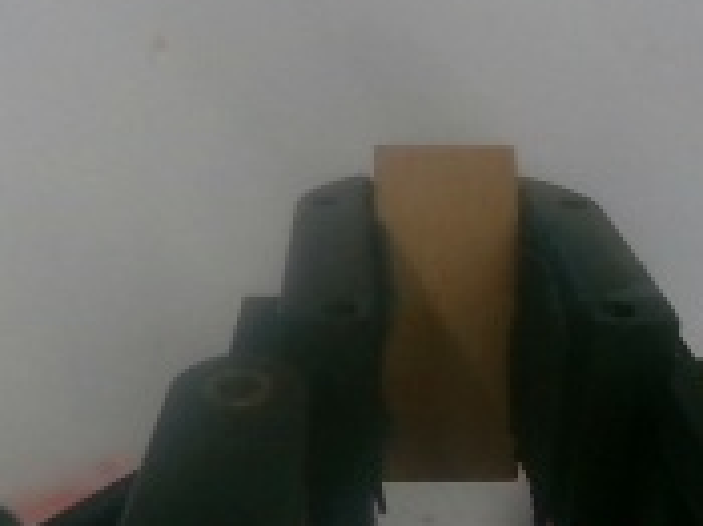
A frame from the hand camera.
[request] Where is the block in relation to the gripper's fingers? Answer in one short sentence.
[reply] The block is between the two dark gripper fingers.
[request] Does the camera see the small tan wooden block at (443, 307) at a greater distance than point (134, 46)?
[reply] no
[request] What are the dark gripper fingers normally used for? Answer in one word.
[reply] Grasping
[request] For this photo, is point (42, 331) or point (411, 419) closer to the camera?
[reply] point (411, 419)
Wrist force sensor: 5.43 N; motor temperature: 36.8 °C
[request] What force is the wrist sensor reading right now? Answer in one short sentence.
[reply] The wrist force sensor reads 5.43 N.
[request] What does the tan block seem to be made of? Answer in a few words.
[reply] It looks like wood.
